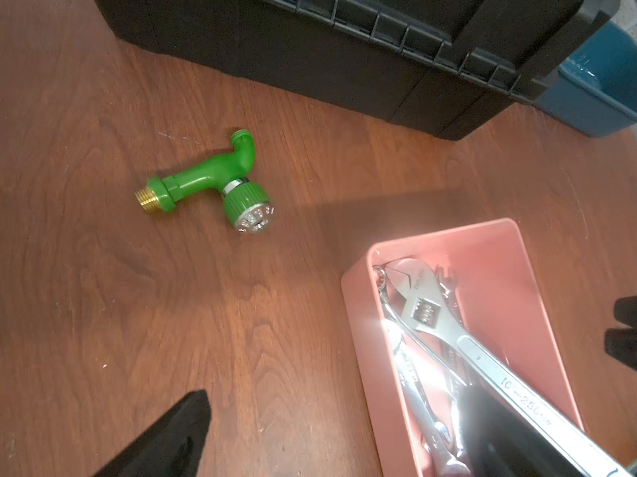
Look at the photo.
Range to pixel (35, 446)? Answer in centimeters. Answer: 19.0 cm
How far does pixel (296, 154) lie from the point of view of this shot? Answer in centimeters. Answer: 28.4 cm
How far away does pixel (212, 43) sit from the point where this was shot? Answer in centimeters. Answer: 25.0 cm
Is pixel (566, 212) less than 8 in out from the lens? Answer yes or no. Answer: no
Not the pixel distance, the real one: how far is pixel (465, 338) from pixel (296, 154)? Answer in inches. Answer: 9.7 in
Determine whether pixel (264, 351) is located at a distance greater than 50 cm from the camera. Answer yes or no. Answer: no
